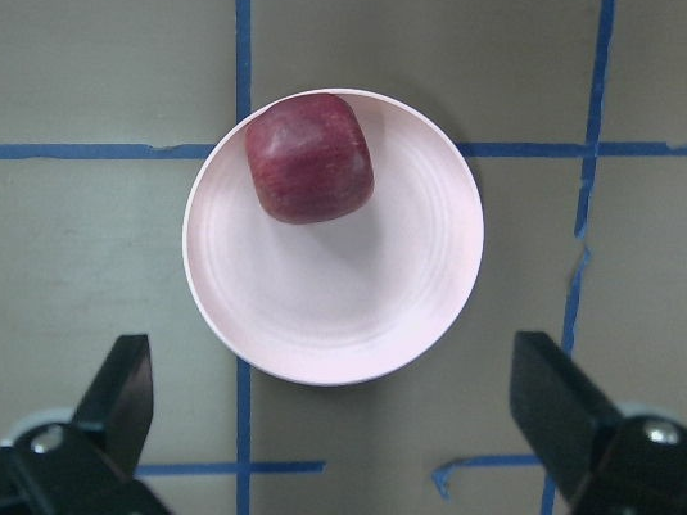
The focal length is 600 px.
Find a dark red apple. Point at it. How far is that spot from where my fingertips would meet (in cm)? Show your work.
Where the fingertips would meet: pixel (329, 350), depth ~ 15.9 cm
Dark red apple: pixel (306, 148), depth ~ 32.7 cm
Forward = object depth - fingertip depth = 32.7 - 15.9 = 16.8 cm
Right of the fingertips ~ -0.1 cm
Down from the fingertips ~ -6.9 cm
Distance = sqrt(forward**2 + right**2 + down**2) = sqrt(16.8**2 + (-0.1)**2 + (-6.9)**2) = 18.2 cm
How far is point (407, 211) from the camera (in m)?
0.417
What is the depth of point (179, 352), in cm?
43.6
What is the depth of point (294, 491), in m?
0.465
